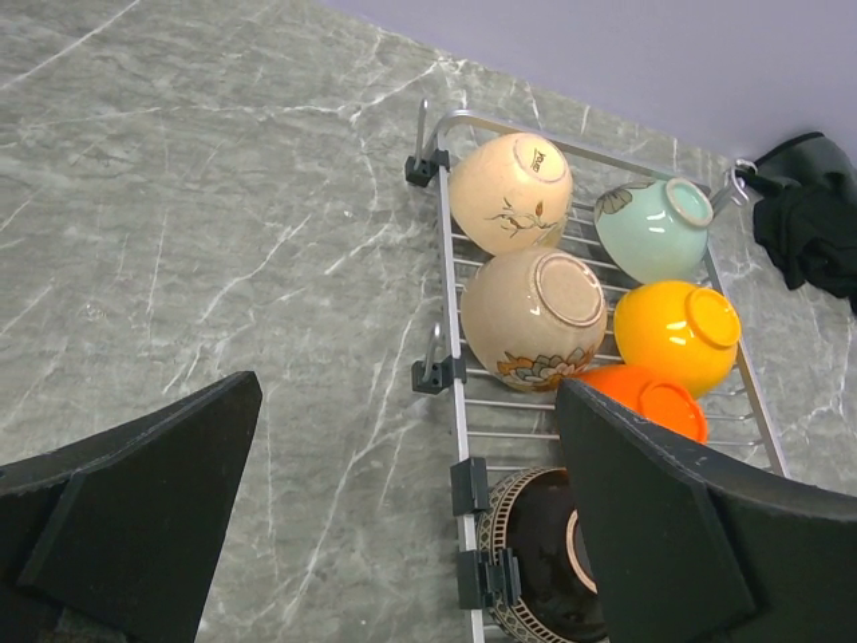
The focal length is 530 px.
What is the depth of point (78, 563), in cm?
7.5
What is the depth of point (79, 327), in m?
0.336
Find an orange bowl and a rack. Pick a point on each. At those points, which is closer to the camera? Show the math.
Orange bowl: pixel (662, 401), depth ≈ 37.2 cm
Rack: pixel (504, 436), depth ≈ 41.6 cm
Compare the depths: 37.2 < 41.6
Closer to the camera: orange bowl
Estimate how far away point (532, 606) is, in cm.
28.5
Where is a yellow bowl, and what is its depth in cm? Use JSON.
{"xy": [676, 328], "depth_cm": 41.7}
